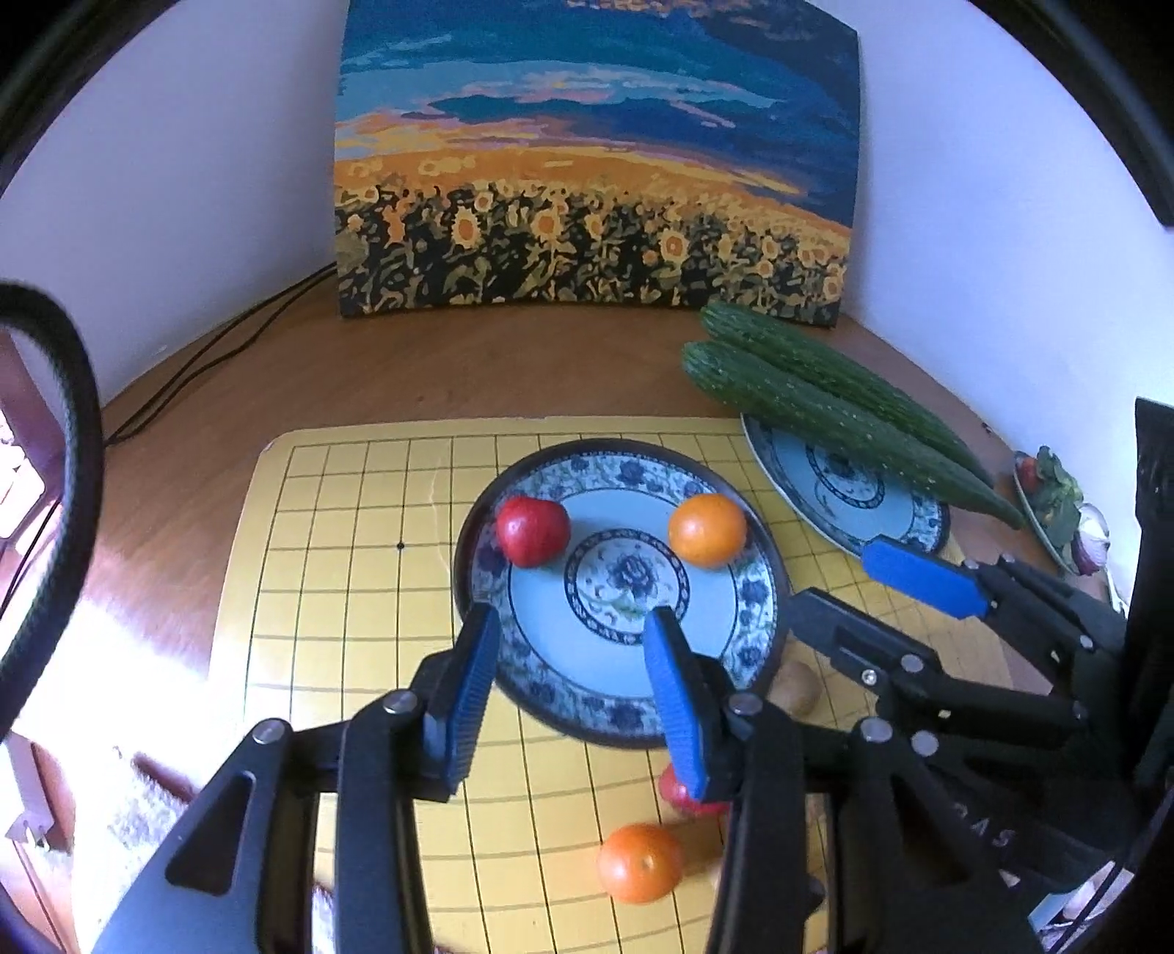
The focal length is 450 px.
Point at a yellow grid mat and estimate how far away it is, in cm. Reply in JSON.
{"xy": [331, 514], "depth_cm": 20.1}
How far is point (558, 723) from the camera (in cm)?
14.5
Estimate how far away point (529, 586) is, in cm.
18.8
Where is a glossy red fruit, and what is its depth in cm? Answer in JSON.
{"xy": [534, 529], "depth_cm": 17.6}
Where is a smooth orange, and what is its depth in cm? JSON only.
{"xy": [706, 529], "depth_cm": 18.4}
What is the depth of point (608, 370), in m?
0.30
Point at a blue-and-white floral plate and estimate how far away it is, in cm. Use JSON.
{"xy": [514, 661], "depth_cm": 16.4}
